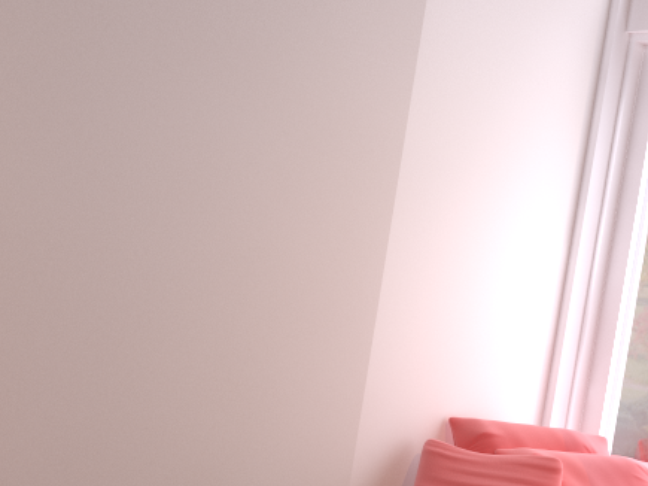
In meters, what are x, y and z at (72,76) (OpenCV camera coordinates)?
(-0.49, -0.33, 2.71)

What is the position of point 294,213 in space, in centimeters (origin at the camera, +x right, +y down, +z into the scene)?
(-6, -6, 291)

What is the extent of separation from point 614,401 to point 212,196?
120 centimetres

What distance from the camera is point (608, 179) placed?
11.1 ft

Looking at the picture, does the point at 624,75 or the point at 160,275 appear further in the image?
the point at 624,75

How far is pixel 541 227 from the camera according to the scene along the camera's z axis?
3.30 meters

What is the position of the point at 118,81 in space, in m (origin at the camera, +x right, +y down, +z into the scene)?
(-0.41, -0.32, 2.75)

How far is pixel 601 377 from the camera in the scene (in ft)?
11.0

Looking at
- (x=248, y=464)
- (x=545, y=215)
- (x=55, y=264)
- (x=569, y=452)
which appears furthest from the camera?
(x=545, y=215)

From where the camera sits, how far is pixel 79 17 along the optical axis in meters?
2.71

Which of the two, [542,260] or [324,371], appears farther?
[542,260]

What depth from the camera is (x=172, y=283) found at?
2.81 m

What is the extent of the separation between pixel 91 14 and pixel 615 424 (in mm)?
1620

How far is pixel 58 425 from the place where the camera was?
273cm

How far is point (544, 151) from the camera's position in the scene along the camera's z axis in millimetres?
3283

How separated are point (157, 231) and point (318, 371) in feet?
1.57

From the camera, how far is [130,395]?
278 centimetres

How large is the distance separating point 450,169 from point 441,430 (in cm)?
62

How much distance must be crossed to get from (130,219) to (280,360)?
0.45 m

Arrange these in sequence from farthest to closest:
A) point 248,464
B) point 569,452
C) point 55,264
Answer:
point 569,452
point 248,464
point 55,264

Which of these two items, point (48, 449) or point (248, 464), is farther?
point (248, 464)

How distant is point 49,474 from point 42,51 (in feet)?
2.77

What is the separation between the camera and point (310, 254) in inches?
115
